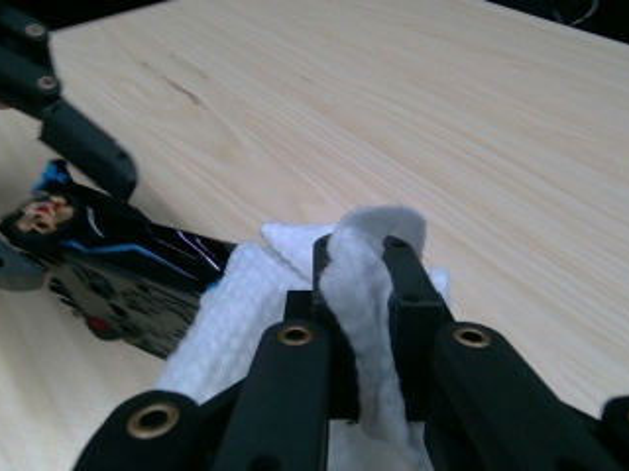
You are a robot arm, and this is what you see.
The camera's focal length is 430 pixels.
Quick one: depth of the folded white wipe at column 234, row 303?
(A) 2.1 centimeters
(B) 9.0 centimeters
(C) 1.0 centimeters
(D) 4.4 centimeters
Answer:
(B) 9.0 centimeters
How far away from the viewer does point column 48, row 346 sit?
(A) 9.2 centimeters
(B) 17.8 centimeters
(C) 67.2 centimeters
(D) 34.6 centimeters
Answer:
(B) 17.8 centimeters
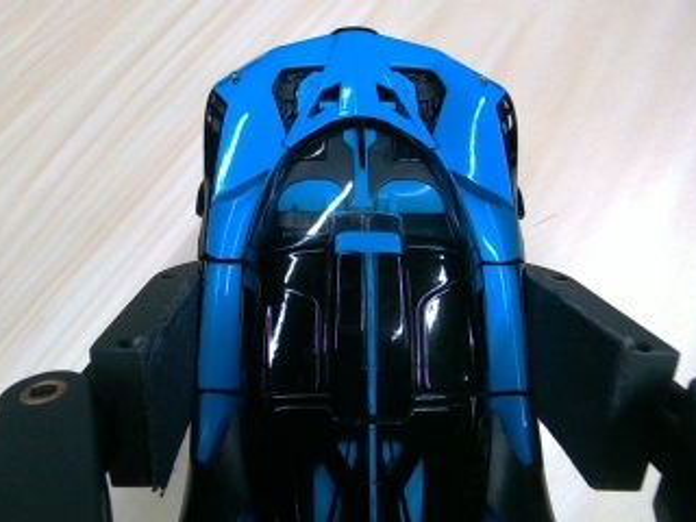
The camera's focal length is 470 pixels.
Quick one: depth of the car at column 359, row 249?
(A) 2.7 centimeters
(B) 4.5 centimeters
(C) 7.7 centimeters
Answer:
(C) 7.7 centimeters
How far away from the viewer does point column 462, row 279 sit?
(A) 8.3 centimeters
(B) 16.7 centimeters
Answer:
(A) 8.3 centimeters
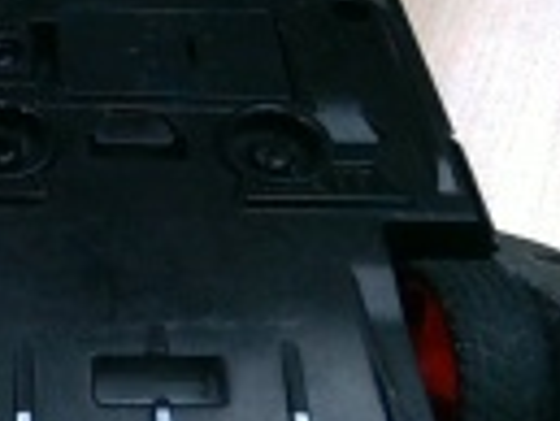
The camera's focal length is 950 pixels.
Quick one: depth of the toy car at column 145, row 240?
(A) 7.8 centimeters
(B) 44.4 centimeters
(C) 13.9 centimeters
(D) 24.8 centimeters
Answer:
(A) 7.8 centimeters
How far away from the viewer does point column 379, row 219 sit?
(A) 8.4 centimeters
(B) 4.6 centimeters
Answer:
(A) 8.4 centimeters
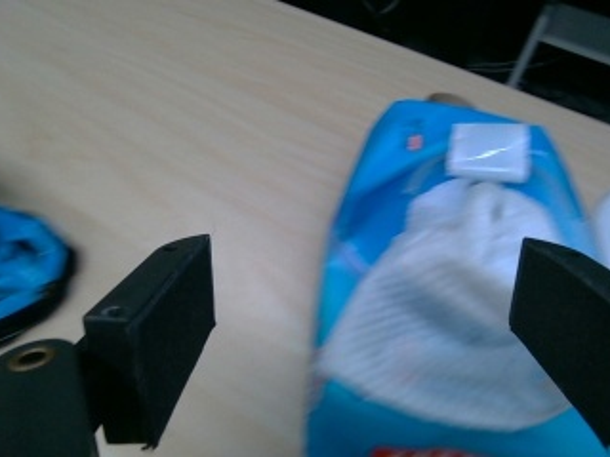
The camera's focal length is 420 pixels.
Quick one: depth of point column 406, row 178?
(A) 63.3 centimeters
(B) 109.9 centimeters
(C) 36.5 centimeters
(D) 21.0 centimeters
Answer:
(D) 21.0 centimeters
How far away from the viewer does point column 307, row 160 sit?
(A) 47.2 centimeters
(B) 31.2 centimeters
(C) 13.6 centimeters
(D) 20.6 centimeters
Answer:
(B) 31.2 centimeters
